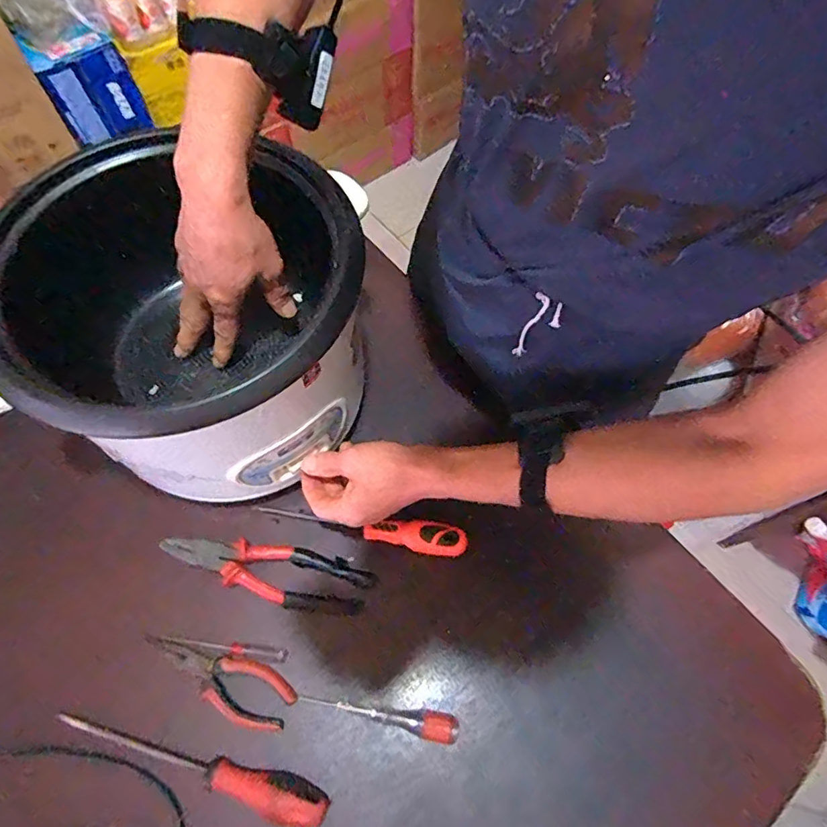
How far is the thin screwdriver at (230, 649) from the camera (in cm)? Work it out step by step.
Edge pixels: (157, 637), (287, 658)
True size across the line of sight ≈ 12.7 cm
Size in pixels = √((287 − 157)² + (658 − 637)²) = 132 px
Focal length ≈ 530 px
Depth = focal length × true size ÷ size in pixels = 530 × 12.7 ÷ 132 = 51.0 cm
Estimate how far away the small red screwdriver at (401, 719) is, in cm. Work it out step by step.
Edge pixels: (300, 696), (457, 735)
True size across the line of sight ≈ 15.1 cm
Size in pixels = √((457 − 300)² + (735 − 696)²) = 162 px
Depth = focal length × true size ÷ size in pixels = 530 × 15.1 ÷ 162 = 49.4 cm
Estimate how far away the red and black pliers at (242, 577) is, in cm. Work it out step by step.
Edge pixels: (163, 551), (362, 601)
True size across the line of sight ≈ 20.9 cm
Size in pixels = √((362 − 163)² + (601 − 551)²) = 205 px
Depth = focal length × true size ÷ size in pixels = 530 × 20.9 ÷ 205 = 54.0 cm
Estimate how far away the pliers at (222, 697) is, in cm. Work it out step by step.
Edge pixels: (149, 641), (298, 696)
True size across the line of sight ≈ 15.1 cm
Size in pixels = √((298 − 149)² + (696 − 641)²) = 159 px
Depth = focal length × true size ÷ size in pixels = 530 × 15.1 ÷ 159 = 50.3 cm
